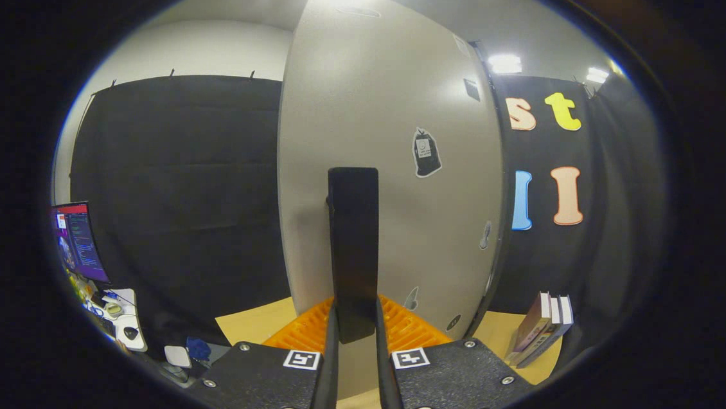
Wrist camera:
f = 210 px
Q: the depth at the black upright bar? No need to be exact.
A: 106 millimeters
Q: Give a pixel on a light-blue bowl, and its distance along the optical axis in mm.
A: I can't see the light-blue bowl here.
